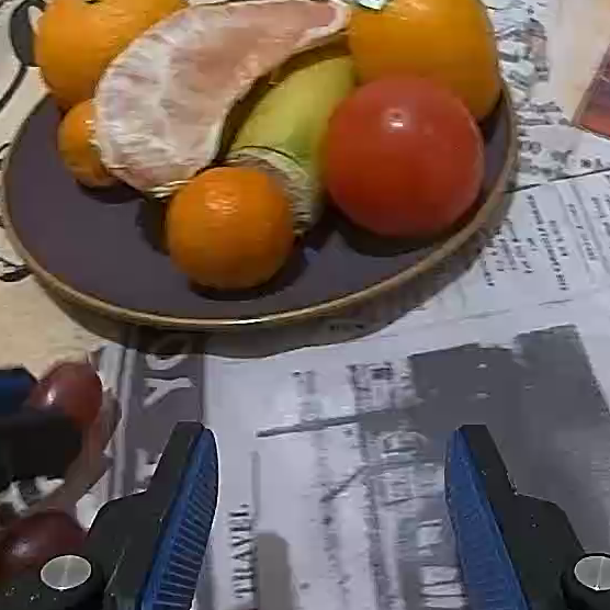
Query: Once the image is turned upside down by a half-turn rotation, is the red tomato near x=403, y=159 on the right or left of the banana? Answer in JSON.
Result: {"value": "left"}
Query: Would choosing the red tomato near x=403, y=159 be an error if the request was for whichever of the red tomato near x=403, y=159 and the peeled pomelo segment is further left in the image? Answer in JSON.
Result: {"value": "yes"}
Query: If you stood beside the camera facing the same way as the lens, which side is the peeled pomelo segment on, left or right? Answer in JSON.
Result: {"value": "left"}
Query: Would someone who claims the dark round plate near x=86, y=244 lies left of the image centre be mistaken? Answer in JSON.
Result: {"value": "no"}
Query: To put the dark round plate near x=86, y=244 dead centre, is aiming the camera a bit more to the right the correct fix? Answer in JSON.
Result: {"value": "no"}
